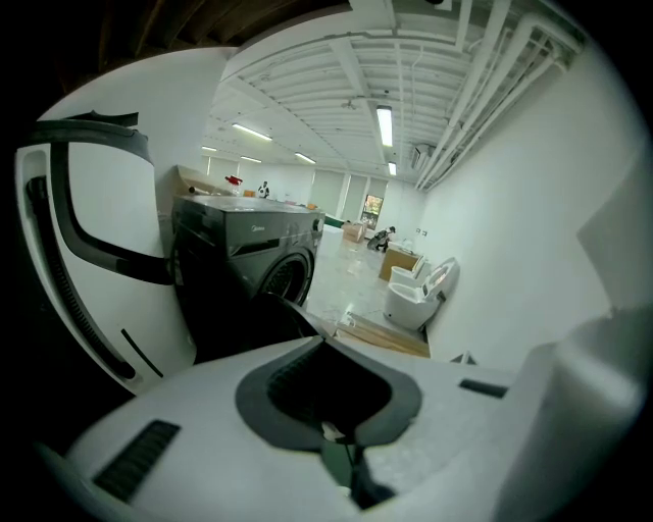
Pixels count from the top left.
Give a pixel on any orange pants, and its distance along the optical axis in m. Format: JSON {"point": null, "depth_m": null}
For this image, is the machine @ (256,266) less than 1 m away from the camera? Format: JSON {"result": true}
